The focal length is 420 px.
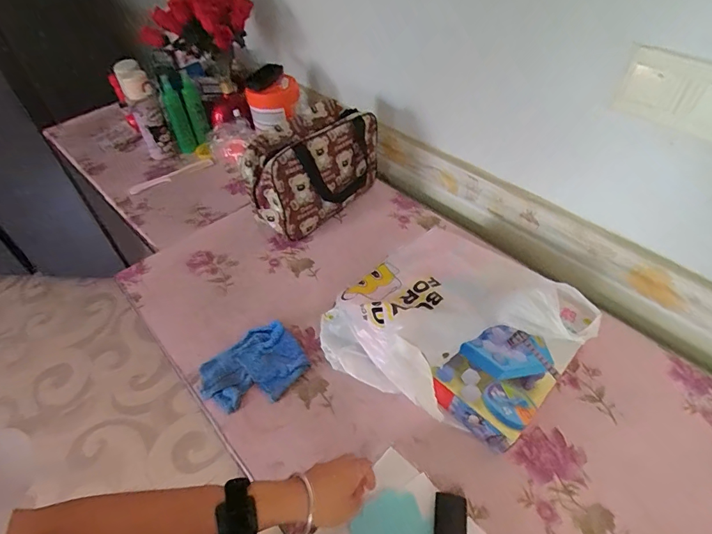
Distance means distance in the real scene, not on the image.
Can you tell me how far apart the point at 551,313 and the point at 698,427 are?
0.844ft

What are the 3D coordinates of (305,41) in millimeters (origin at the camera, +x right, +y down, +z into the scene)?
(-134, -595, 1118)

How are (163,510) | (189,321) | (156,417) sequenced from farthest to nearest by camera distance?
1. (156,417)
2. (189,321)
3. (163,510)

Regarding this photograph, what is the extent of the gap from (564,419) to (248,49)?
3.487 feet

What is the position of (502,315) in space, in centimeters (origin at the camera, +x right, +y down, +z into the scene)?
(20.8, 6.9, 60.4)

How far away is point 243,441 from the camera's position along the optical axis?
0.606 metres

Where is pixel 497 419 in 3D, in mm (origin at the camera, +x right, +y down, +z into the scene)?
(184, 199, 552)

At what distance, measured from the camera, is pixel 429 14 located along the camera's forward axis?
3.906 feet

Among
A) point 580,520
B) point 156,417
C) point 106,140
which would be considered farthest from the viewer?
point 156,417

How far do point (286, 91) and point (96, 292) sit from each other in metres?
1.355

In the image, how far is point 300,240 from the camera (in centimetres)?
87.2

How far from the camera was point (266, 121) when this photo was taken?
3.405 feet

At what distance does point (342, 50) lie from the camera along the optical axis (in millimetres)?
1194

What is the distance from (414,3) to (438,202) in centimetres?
61.9

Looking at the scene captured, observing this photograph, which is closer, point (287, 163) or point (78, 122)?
point (287, 163)

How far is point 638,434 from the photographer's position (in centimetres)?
59.3

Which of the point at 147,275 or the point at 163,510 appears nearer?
the point at 163,510

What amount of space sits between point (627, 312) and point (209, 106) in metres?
1.088

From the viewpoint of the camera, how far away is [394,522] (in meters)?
0.512

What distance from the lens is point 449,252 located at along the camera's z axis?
0.704m

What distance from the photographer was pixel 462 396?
1.873 feet

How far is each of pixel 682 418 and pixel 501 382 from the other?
272 mm

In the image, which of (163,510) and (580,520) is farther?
(580,520)
